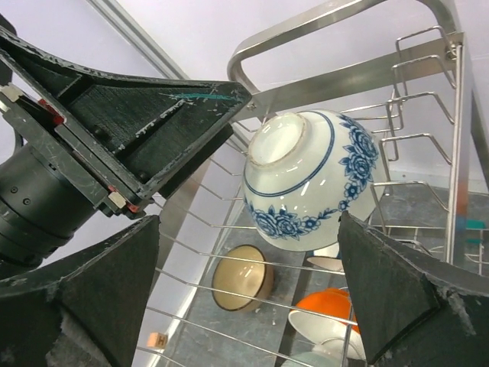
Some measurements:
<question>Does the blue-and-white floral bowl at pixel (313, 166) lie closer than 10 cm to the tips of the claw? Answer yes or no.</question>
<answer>Yes</answer>
